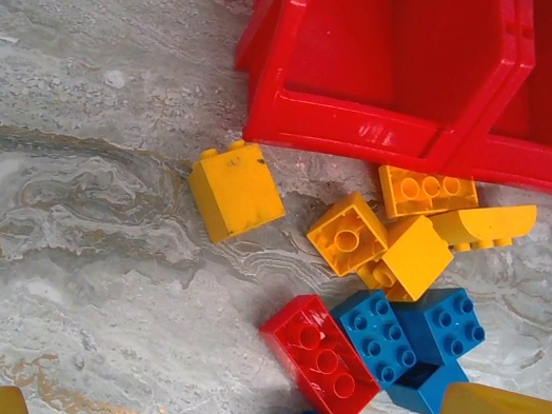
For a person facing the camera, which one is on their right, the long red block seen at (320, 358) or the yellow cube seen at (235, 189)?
the yellow cube
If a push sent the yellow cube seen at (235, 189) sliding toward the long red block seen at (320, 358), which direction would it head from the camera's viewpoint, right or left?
right
